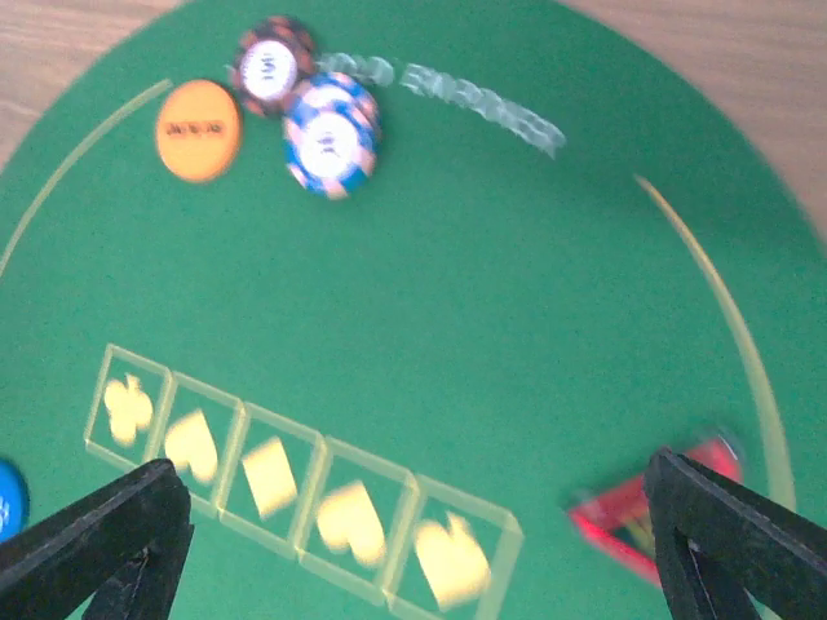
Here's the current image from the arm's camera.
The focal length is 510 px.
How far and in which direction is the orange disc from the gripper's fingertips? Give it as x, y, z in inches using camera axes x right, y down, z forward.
(-4.3, -5.1, 6.1)
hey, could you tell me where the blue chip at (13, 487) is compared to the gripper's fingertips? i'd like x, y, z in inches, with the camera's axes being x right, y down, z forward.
(-8.8, 2.5, 7.2)
